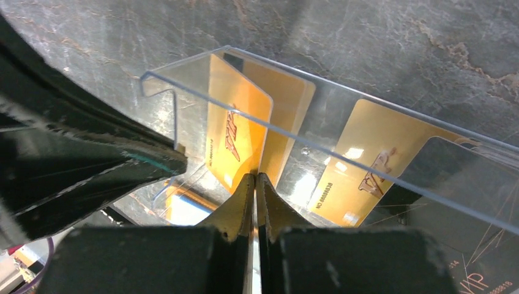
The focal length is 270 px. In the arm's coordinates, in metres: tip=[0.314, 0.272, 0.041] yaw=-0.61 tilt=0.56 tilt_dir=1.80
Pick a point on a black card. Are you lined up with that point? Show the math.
Black card: pixel (466, 245)
Spot straight below the gripper: (277, 151)
Gap right in the image ≈ 0.116 m
Gap up in the image ≈ -0.034 m
Image right, in the arm's axes = (cos(yaw), sin(yaw)) = (cos(-0.61), sin(-0.61)) = (0.820, -0.573)
Image up, in the arm's axes = (-sin(yaw), cos(yaw)) = (0.573, 0.820)
Move = gap right × image right + gap up × image up = 0.116 × (0.820, -0.573) + (-0.034) × (0.573, 0.820) = (0.076, -0.094) m
New position = tip + move = (0.314, 0.272) + (0.076, -0.094) = (0.390, 0.178) m
Length of the move = √(0.076² + (-0.094)²) = 0.121 m
Lined up (within 0.02 m)? 0.121 ≥ 0.02, so no
